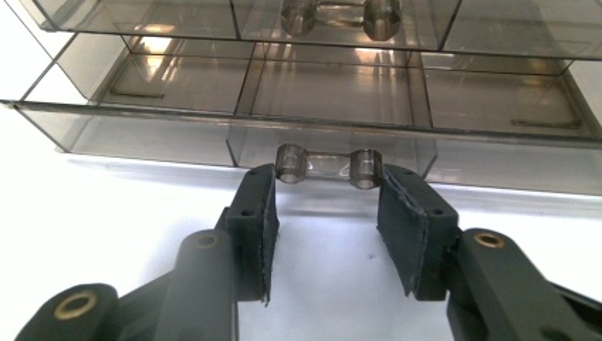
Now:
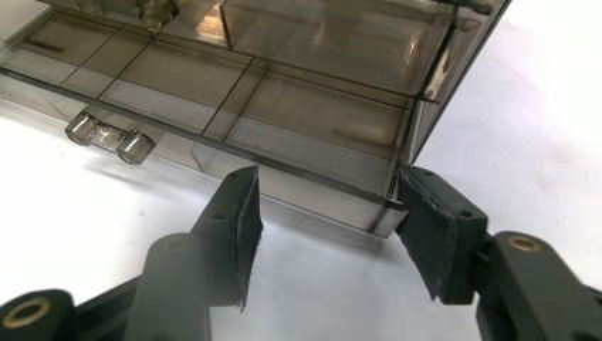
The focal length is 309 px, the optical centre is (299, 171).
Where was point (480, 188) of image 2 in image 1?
out of view
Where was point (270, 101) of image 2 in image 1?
[432, 105]
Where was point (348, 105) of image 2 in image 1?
[510, 94]
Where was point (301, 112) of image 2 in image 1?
[470, 110]
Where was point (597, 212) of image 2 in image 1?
out of view
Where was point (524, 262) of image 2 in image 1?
on the gripper
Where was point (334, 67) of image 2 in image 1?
[574, 47]
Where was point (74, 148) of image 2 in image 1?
hidden
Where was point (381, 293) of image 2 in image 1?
out of view
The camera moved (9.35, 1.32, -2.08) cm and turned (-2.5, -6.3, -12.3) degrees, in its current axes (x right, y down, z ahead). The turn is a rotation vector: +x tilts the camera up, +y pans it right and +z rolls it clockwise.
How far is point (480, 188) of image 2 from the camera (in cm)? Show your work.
Match in image 1: out of view, so can't triangulate
Depth by eye: about 13.0 cm
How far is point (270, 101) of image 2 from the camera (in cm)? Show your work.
Match in image 1: (432, 105)
Lens distortion: small
Without the rotation = (432, 105) rotated by (2.5, 6.3, 12.3) degrees = (489, 122)
Shift in x = 489 - 270 = 219 px
Pixels from centre = 489 - 299 = 190 px
Depth = (focal length * move right - pixels from centre * move ahead) / shift = (309 * 9.35 - 190 * (-2.08)) / 219 = (2889.15 - (-395.2)) / 219 = 3284.35 / 219 = 15.0 cm
